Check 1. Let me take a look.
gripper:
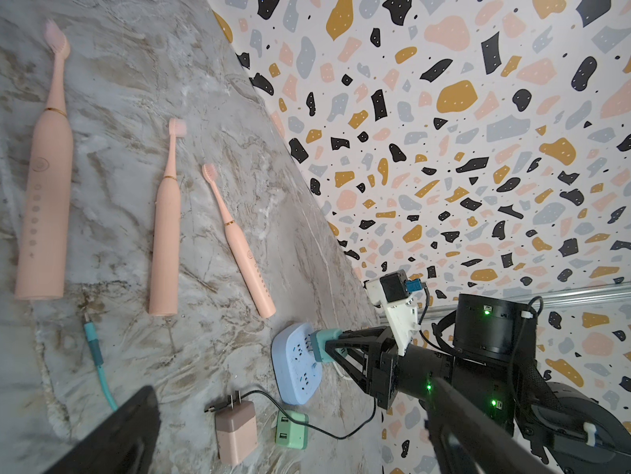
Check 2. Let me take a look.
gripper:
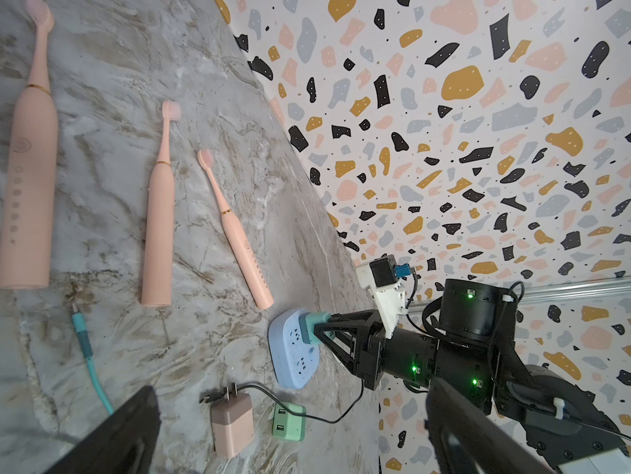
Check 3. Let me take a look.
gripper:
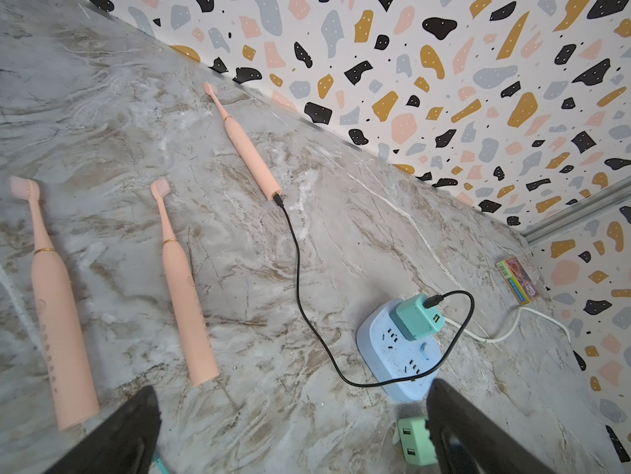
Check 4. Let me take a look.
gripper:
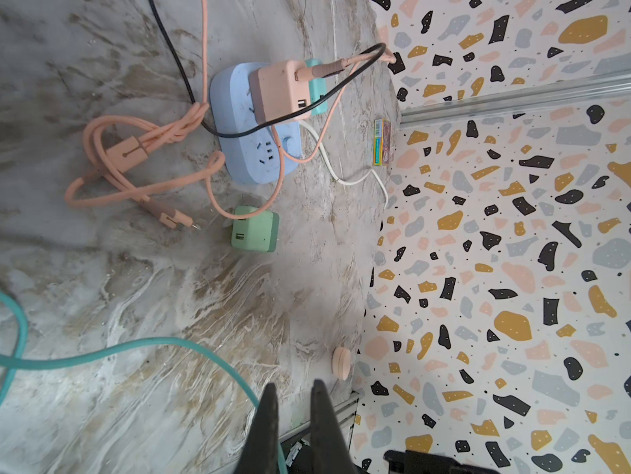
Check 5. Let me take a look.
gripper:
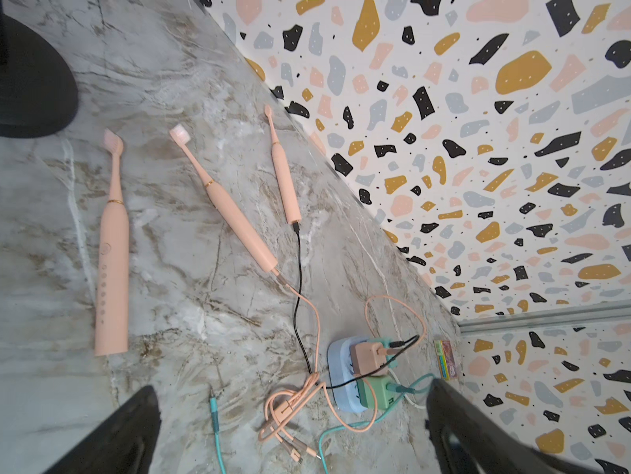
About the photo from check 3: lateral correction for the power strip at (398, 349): right
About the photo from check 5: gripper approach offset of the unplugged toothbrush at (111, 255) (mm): 152
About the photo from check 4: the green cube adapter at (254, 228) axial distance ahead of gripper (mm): 180
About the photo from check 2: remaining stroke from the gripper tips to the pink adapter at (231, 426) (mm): 102
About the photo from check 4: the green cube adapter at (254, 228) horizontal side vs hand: left
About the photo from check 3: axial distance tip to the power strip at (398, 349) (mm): 171
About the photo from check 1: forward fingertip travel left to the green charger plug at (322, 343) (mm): 232
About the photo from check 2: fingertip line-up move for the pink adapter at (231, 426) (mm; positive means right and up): -58, -187
